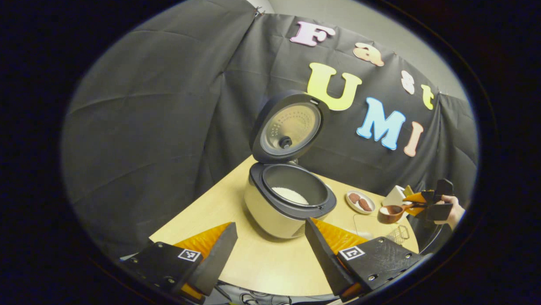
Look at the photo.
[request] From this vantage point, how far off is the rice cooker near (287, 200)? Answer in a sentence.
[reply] Judging by eye, the rice cooker near (287, 200) is 31.7 cm from the camera.
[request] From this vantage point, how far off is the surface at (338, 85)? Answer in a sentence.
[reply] Judging by eye, the surface at (338, 85) is 75.3 cm from the camera.
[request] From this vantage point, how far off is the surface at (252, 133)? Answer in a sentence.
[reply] Judging by eye, the surface at (252, 133) is 39.1 cm from the camera.
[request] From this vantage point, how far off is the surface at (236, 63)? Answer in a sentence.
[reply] Judging by eye, the surface at (236, 63) is 78.7 cm from the camera.
